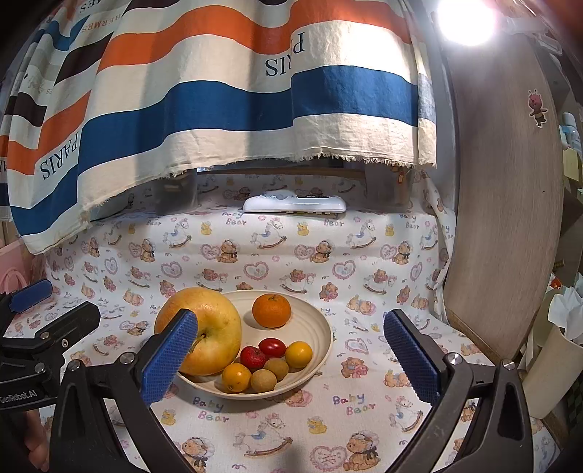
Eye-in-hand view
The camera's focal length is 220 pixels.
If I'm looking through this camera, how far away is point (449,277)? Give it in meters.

The range from the camera to point (449,277) is 0.320 m.

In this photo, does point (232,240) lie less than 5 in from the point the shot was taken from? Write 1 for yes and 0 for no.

0

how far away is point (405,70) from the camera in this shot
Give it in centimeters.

The range from the camera to point (405,70) is 19.3 cm.

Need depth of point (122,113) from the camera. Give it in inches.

The distance from the camera to point (122,113) is 7.4 in.

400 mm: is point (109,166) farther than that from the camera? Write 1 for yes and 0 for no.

0

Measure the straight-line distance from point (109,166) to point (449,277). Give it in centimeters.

The real-world distance between point (109,166) and point (449,277) is approximately 53.9 cm.

